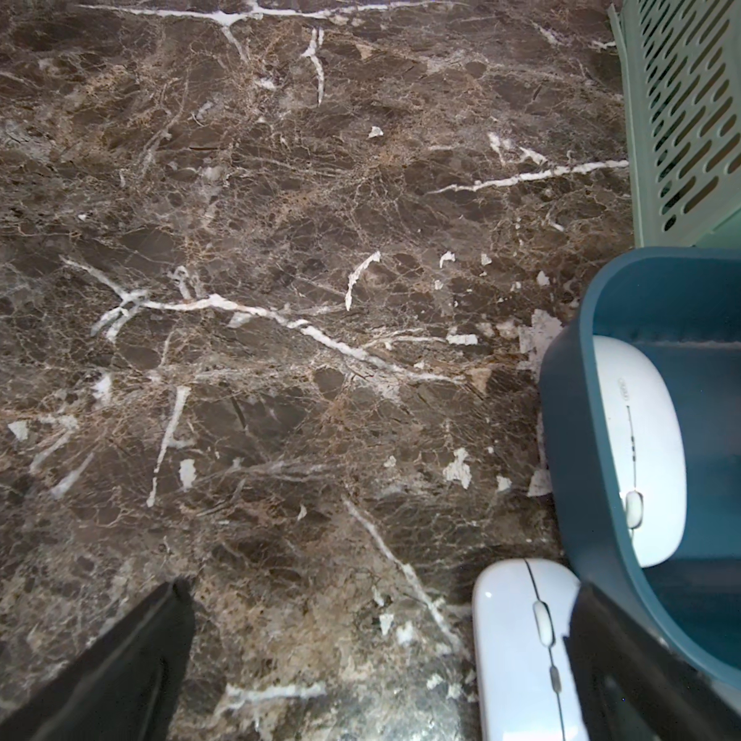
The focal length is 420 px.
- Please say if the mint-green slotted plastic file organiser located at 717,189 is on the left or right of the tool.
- Right for the mint-green slotted plastic file organiser located at 717,189.
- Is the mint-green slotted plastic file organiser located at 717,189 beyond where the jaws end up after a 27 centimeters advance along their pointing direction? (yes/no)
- no
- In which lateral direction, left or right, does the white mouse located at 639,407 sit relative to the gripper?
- That's right.
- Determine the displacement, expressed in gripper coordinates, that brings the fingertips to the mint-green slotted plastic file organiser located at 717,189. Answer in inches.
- The TCP reaches the mint-green slotted plastic file organiser located at 717,189 after a tool-frame translation of 7.0 inches to the right, 2.7 inches up and 6.7 inches forward.
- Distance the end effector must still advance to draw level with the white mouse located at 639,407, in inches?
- About 4.2 inches.
